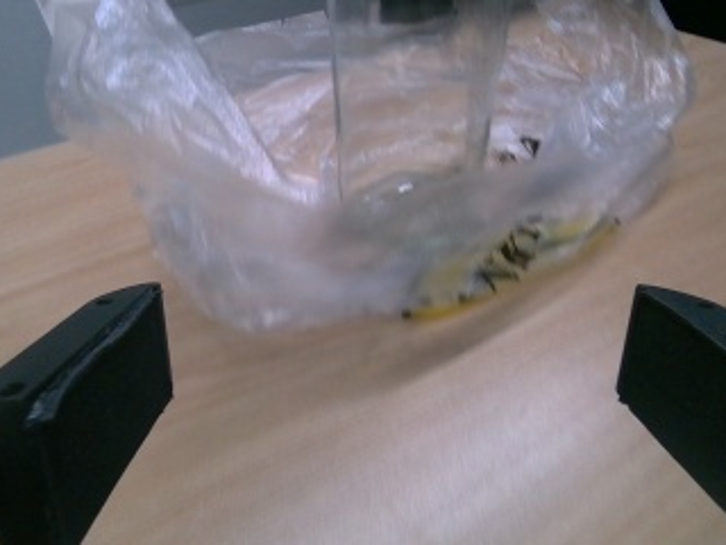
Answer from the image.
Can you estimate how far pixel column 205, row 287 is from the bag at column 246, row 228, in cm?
4.5 centimeters.
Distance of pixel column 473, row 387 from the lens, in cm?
21.0 centimeters.
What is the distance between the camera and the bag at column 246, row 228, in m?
0.199 meters.
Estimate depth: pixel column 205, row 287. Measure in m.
0.227 meters.
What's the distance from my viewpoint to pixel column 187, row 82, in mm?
183 millimeters.
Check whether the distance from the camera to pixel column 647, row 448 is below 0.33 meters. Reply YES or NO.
YES.
